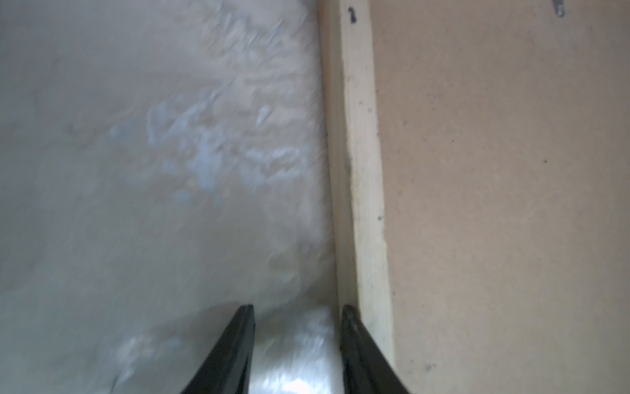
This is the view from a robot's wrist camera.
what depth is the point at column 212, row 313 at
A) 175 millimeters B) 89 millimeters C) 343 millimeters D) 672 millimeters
B) 89 millimeters
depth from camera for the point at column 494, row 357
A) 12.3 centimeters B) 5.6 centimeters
A) 12.3 centimeters
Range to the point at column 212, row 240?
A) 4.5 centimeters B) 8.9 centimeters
B) 8.9 centimeters
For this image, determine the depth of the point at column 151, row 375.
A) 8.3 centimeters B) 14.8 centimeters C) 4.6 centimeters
A) 8.3 centimeters
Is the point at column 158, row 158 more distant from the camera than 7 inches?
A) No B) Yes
A) No
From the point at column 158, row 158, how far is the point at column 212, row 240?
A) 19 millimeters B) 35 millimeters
B) 35 millimeters
